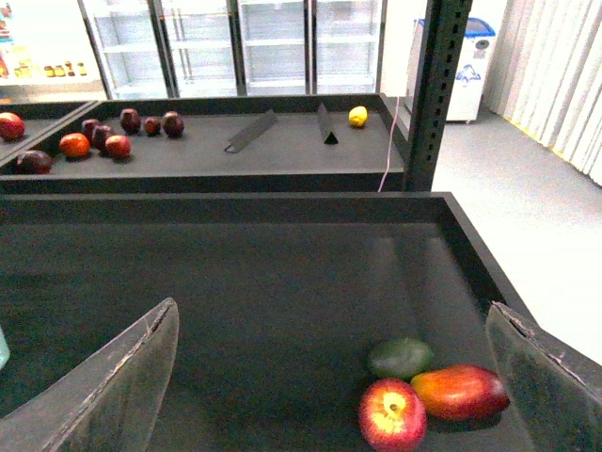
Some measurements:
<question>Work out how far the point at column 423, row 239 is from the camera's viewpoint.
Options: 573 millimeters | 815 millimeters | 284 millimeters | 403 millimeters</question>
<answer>815 millimeters</answer>
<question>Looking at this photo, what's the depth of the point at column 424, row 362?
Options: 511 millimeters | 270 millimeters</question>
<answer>511 millimeters</answer>
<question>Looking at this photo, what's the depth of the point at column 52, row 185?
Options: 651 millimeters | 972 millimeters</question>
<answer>972 millimeters</answer>
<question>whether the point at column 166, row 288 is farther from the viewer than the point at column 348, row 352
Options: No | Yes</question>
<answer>Yes</answer>
